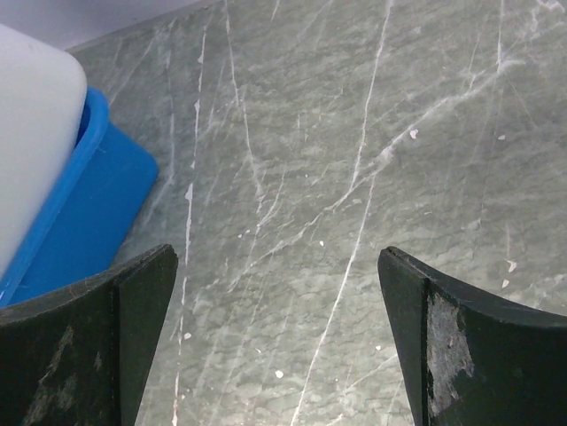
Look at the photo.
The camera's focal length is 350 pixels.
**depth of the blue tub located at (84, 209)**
35.7 cm.

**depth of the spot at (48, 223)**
31.7 cm.

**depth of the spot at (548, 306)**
27.0 cm.

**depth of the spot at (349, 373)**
30.9 cm.

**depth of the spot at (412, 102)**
35.1 cm.

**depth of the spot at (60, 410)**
7.5 cm.

